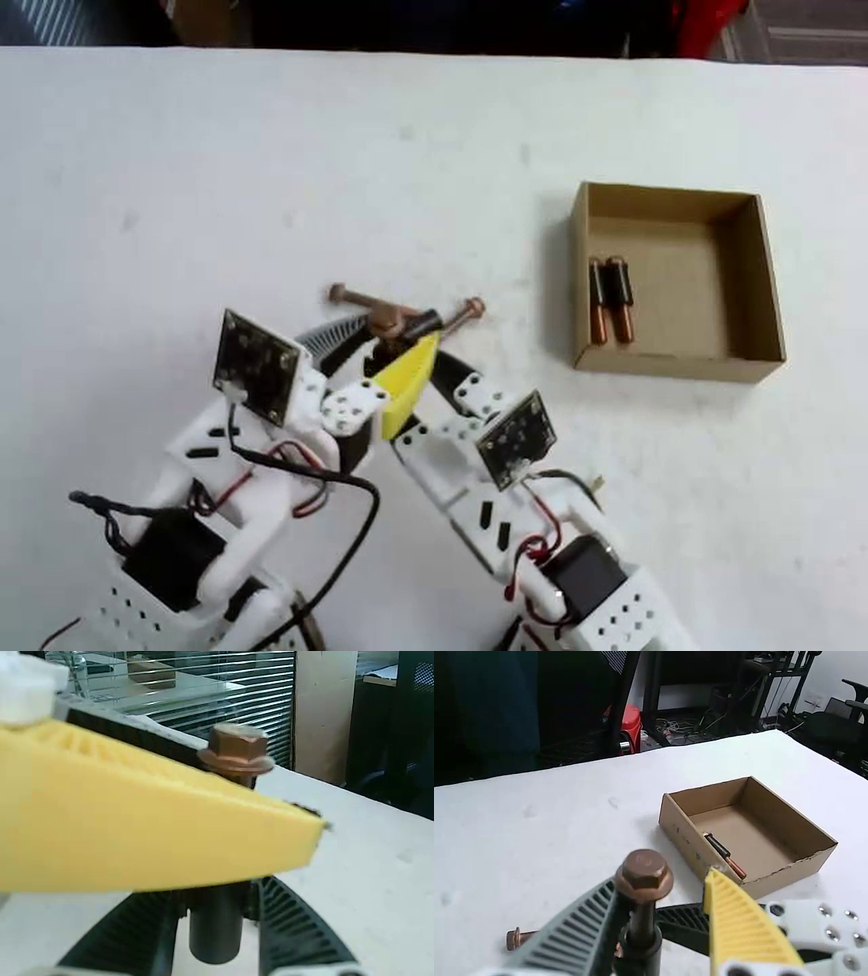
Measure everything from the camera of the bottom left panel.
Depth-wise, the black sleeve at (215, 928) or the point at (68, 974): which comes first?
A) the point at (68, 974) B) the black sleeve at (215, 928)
A
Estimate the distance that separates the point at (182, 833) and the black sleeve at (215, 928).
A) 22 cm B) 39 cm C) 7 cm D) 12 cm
C
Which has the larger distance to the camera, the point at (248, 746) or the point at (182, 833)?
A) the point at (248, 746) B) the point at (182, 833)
A
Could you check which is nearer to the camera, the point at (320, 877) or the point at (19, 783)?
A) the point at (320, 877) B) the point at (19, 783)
B
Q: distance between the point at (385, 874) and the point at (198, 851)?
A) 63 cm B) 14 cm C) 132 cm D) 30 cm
D
